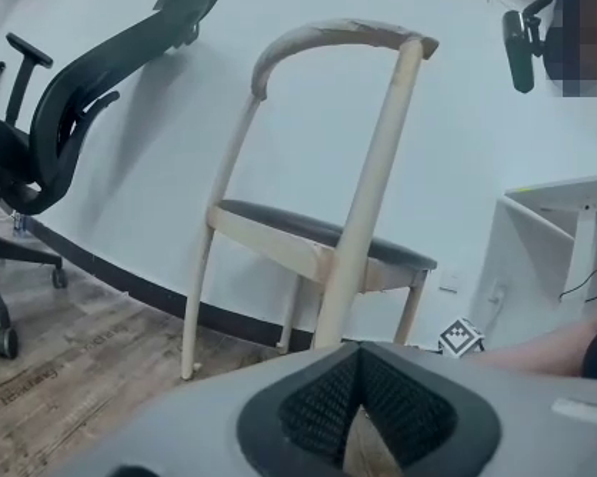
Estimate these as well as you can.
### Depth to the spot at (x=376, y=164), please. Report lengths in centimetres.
18.2 cm

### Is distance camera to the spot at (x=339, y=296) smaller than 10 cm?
no

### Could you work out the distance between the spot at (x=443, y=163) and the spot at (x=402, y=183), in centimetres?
19.2 cm

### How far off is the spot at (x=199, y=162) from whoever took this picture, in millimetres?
705 mm

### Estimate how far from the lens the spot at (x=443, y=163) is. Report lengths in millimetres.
634 mm

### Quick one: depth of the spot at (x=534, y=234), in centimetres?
60.2 cm

